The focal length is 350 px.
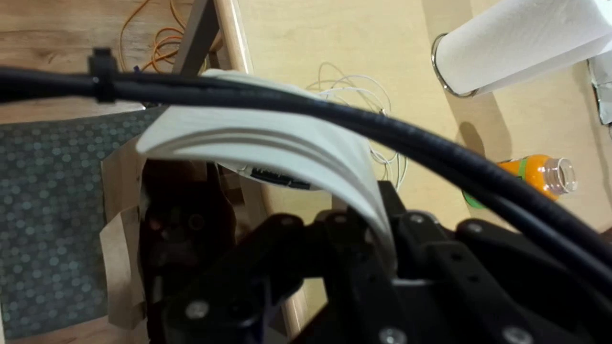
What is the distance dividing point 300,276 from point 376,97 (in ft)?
1.896

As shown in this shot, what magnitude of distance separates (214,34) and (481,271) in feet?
2.622

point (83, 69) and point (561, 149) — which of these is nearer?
point (561, 149)

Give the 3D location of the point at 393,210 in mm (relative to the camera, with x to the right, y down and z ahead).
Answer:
(34, 15, 139)

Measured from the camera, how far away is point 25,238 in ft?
2.047

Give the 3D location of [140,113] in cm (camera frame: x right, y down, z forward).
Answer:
(-35.7, -12.7, 74.8)

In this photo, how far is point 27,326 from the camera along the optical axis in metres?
0.621

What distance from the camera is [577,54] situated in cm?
59.4

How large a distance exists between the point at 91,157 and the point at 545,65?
86.5 centimetres

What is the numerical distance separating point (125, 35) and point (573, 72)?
144.7cm

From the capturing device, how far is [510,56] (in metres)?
0.634

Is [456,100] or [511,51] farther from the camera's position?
[456,100]

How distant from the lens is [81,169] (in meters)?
0.667

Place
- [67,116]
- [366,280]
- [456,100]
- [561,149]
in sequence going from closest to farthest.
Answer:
[366,280], [456,100], [561,149], [67,116]

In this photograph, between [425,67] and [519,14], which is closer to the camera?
[519,14]

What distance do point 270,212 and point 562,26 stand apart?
0.547m

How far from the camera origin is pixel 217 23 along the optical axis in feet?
2.397

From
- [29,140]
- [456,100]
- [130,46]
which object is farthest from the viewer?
[130,46]

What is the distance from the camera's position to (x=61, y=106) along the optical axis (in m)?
1.078

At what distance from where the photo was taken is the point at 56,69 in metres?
1.095

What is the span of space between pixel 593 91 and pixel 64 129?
4.690 ft

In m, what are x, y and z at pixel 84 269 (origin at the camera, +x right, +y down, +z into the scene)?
(-0.414, 0.179, 0.653)

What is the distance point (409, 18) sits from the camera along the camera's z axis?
0.739 m
